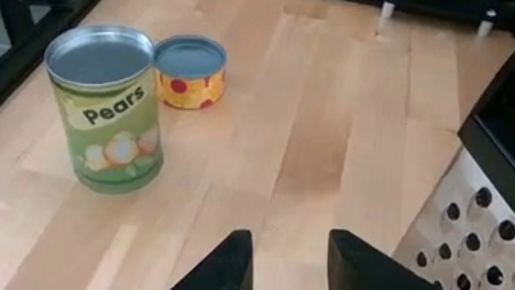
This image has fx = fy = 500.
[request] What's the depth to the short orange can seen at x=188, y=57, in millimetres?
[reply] 421
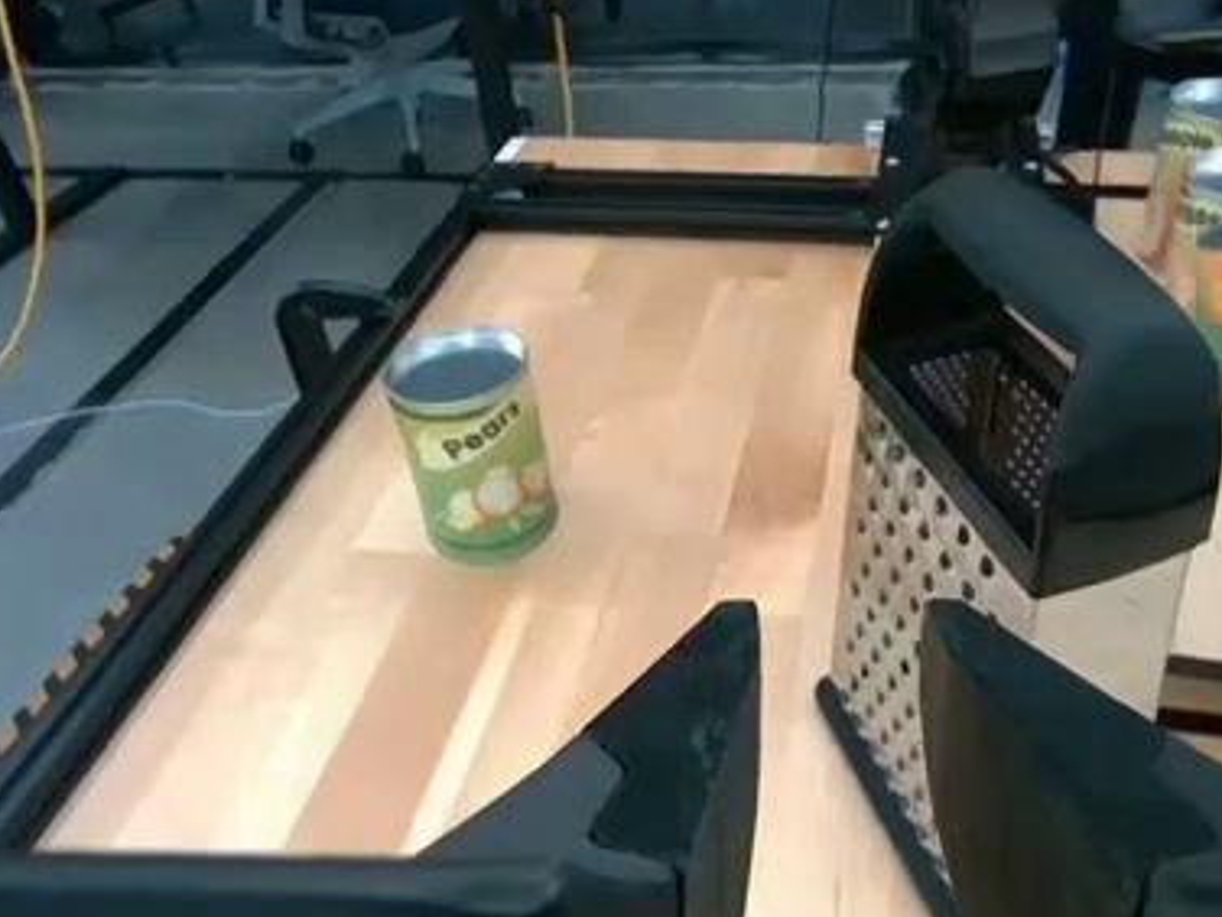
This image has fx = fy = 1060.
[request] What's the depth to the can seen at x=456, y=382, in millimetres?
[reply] 481
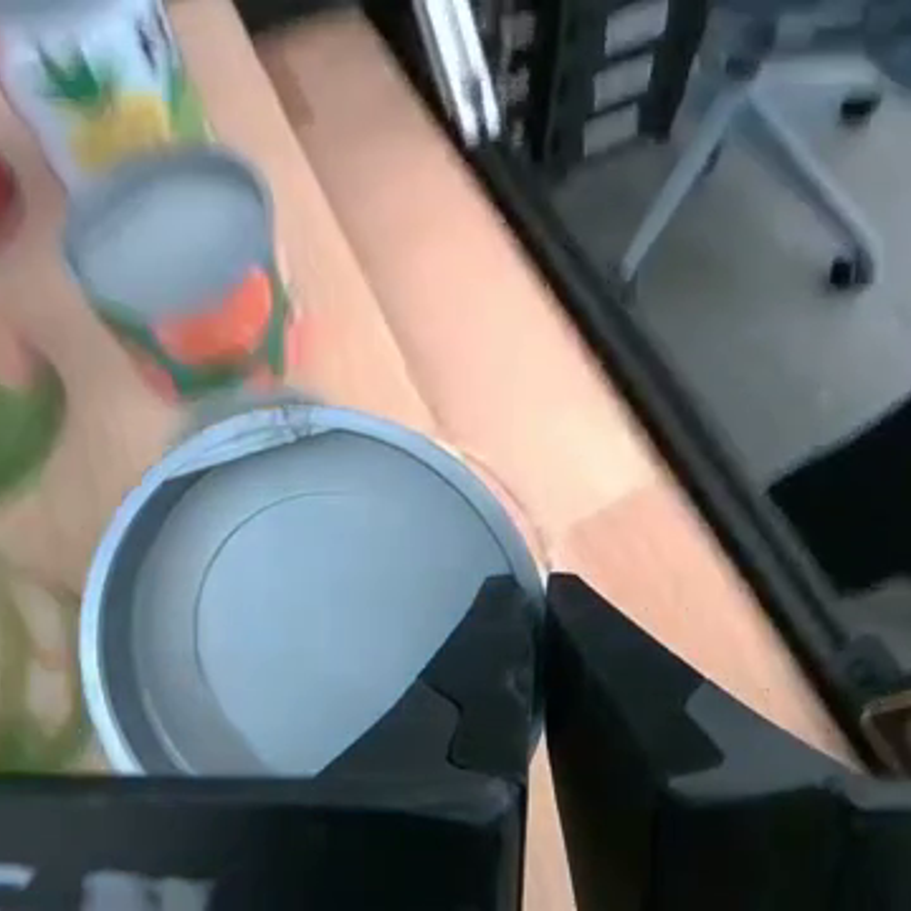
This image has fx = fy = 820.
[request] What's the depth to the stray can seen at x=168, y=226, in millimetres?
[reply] 239
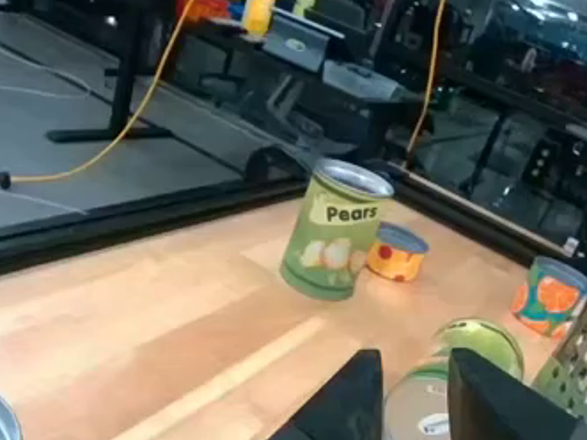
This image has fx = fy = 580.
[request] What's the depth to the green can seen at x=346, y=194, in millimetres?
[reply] 432
